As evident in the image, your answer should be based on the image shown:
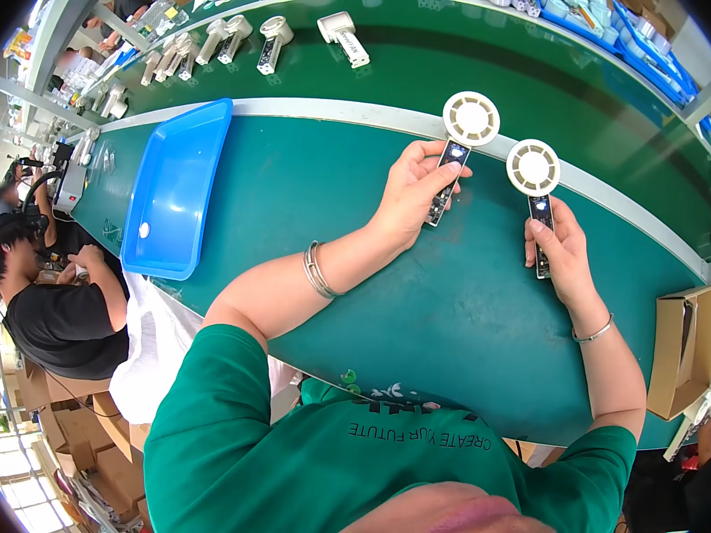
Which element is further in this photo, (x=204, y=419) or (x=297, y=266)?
(x=297, y=266)

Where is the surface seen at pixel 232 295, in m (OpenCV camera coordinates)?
(-0.144, 0.033, 0.294)

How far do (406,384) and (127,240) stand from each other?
59.2cm

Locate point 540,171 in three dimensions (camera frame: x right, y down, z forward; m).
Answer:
(0.184, -0.095, 0.214)

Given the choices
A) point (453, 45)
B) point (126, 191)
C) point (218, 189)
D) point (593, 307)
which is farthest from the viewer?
point (453, 45)

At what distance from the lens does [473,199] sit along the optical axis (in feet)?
1.026

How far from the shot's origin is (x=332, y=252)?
29.1cm

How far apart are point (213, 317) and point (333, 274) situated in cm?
14.7

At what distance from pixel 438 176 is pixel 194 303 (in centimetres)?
40.3

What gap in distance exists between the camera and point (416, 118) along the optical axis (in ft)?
1.114

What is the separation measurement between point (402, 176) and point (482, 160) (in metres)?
0.130

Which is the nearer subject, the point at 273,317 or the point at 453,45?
the point at 273,317

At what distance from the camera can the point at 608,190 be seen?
266mm

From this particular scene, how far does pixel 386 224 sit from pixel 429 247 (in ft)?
0.260

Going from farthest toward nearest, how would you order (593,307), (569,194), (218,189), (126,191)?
(126,191) → (218,189) → (569,194) → (593,307)

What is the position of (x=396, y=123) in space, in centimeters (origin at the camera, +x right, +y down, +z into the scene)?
(5.6, -20.1, 34.2)

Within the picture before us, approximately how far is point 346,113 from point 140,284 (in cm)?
56.1

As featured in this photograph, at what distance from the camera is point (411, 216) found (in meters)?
0.261

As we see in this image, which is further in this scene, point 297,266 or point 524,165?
point 297,266

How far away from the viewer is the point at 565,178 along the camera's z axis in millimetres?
275

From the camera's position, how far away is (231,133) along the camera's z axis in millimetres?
418

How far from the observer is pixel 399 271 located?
1.065 ft

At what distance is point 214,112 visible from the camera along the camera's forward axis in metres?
0.395
